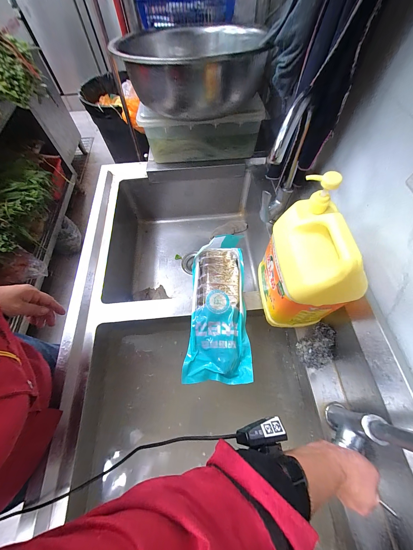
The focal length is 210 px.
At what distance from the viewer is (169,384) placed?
56.2 cm

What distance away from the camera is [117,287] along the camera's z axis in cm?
82.7

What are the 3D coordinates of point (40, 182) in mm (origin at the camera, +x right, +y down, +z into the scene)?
(-997, -555, 1248)

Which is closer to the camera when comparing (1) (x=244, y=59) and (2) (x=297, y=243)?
(2) (x=297, y=243)

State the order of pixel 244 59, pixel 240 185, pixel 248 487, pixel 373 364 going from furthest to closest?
pixel 240 185 > pixel 244 59 > pixel 373 364 > pixel 248 487

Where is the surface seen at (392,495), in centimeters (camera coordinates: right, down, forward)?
(31.6, 37.5, 35.3)

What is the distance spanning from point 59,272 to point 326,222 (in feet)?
5.81

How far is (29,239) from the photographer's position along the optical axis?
1152 mm

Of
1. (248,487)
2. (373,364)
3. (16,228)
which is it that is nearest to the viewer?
(248,487)

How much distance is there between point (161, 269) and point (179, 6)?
2.795 feet

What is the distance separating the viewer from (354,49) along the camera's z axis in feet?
1.09

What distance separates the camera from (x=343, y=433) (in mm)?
373

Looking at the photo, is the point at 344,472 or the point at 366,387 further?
the point at 366,387

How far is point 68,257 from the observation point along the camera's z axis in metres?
1.57

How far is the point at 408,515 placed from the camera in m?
0.33

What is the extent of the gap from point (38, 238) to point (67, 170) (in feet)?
2.34

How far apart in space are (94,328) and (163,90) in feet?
2.16

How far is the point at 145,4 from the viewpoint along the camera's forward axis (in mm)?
666

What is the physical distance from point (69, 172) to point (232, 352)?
201.6 centimetres

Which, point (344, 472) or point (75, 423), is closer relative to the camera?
point (344, 472)

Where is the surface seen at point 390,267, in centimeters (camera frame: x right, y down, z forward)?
(33.4, -1.4, 37.7)

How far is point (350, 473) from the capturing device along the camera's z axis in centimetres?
31.1

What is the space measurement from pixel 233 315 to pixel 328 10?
1.978 ft
